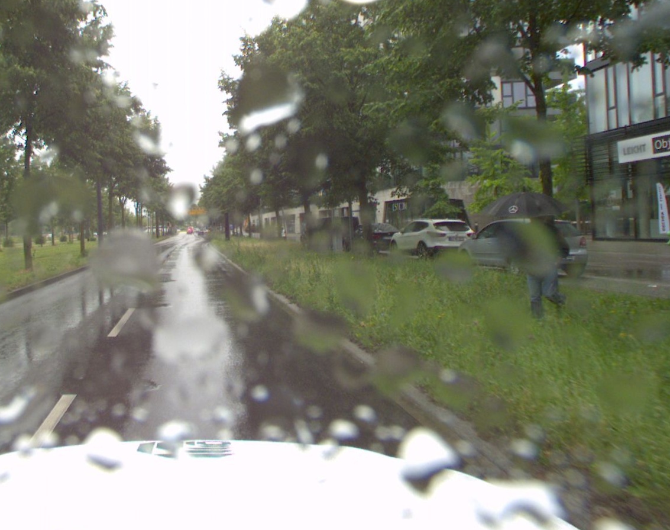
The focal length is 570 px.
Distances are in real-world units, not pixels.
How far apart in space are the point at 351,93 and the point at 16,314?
43.1ft

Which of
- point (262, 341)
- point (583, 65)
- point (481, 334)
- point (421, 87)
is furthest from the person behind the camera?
point (421, 87)

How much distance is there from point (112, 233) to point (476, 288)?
3178cm

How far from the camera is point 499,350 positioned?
5.80 m

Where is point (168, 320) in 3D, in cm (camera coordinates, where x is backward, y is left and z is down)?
(-941, 286, 94)

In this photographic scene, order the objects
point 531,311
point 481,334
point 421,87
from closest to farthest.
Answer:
point 481,334, point 531,311, point 421,87

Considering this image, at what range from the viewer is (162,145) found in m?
38.2

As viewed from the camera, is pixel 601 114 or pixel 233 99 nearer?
pixel 233 99

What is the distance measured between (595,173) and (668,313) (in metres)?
24.5

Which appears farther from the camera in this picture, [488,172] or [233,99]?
[488,172]

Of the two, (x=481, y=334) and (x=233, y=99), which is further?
(x=233, y=99)

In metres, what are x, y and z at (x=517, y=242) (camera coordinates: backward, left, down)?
(-9.04, -2.36, -0.34)

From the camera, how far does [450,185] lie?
51.7 m

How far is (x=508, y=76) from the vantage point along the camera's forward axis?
478 inches

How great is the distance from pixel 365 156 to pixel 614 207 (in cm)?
1587

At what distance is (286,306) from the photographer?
1293cm

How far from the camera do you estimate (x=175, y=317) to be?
9524 millimetres

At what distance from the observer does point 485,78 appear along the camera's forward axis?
11.8 m

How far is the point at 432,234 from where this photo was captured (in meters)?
21.6

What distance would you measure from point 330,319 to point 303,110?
41.6 ft

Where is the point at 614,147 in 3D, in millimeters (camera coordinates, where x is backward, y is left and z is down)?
(-29537, -11616, -5279)

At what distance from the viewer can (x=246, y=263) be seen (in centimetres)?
2315

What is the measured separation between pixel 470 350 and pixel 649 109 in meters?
26.4
